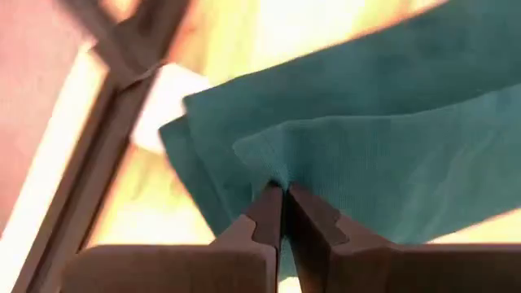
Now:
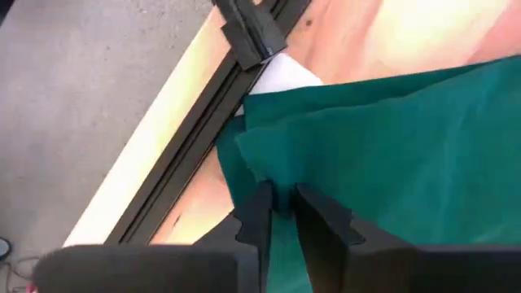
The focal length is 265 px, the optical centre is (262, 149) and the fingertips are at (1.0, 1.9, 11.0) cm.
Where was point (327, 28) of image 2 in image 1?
[211, 31]
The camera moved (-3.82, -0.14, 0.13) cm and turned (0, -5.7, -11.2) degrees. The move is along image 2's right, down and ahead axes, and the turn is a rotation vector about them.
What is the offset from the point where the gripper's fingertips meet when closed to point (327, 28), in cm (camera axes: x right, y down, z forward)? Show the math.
Same point in image 1: (211, 31)
Lens distortion: small
With the camera's turn undone = (211, 31) rotated by (0, 5.7, 11.2) degrees = (261, 27)
Disparity in x = 261 - 327 = -66 px
Pixels from centre = 261 - 262 = -1 px
Depth = (focal length × move right - pixels from centre × move ahead) / disparity = (265 × (-3.82) - (-1) × 0.13) / (-66) = (-1012.3 - (-0.13)) / (-66) = -1012.17 / (-66) = 15.3 cm
Right of the camera = (x - centre x) × depth / focal length = (327 - 262) × 15.3 / 265 = 3.8 cm
Down from the camera = (y - centre y) × depth / focal length = (28 - 149) × 15.3 / 265 = -7.0 cm
Offset = (right, down, depth) - fingertips = (3.8, -7.0, 15.3) - (1.0, 1.9, 11.0) = (2.8, -8.9, 4.3) cm
Is that point where the fingertips would close? no
